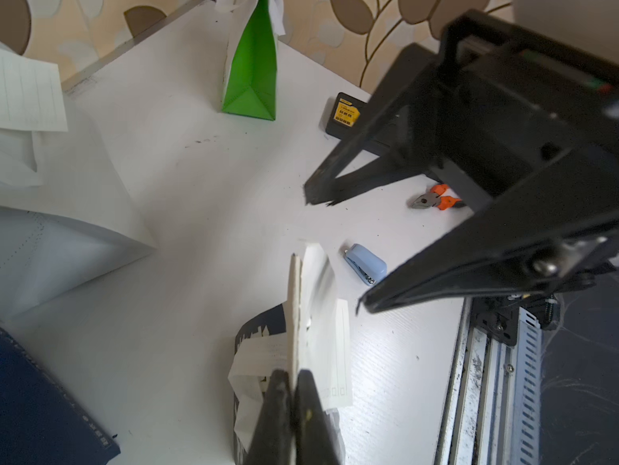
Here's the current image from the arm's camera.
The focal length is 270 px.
**Check: pixel (138,176) nearer than 50 cm to camera?
a: Yes
b: No**
a: Yes

**Check: pixel (266,296) nearer than 10 cm to camera?
a: No
b: Yes**
a: No

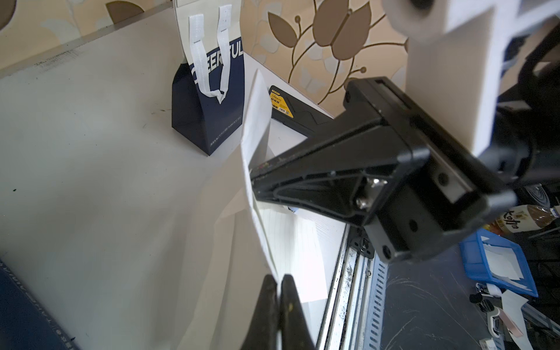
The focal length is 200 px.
**Check: pixel (89,133) nearer than 10 cm to camera?
a: No
b: Yes**
a: No

**Check: pixel (478,317) nearer than 25 cm to camera?
a: No
b: Yes**
a: No

